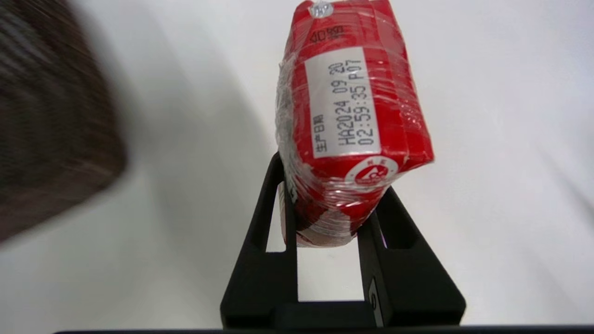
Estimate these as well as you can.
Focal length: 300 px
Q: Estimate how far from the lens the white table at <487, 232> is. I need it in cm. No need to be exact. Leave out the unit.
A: 27
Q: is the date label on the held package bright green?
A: No, the label is white.
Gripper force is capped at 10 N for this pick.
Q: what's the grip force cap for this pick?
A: 10 N
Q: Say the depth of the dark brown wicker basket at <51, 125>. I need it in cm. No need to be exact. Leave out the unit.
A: 27
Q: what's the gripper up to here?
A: Holding a small packaged item
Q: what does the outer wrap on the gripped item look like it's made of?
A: It looks like thin, clear plastic film.
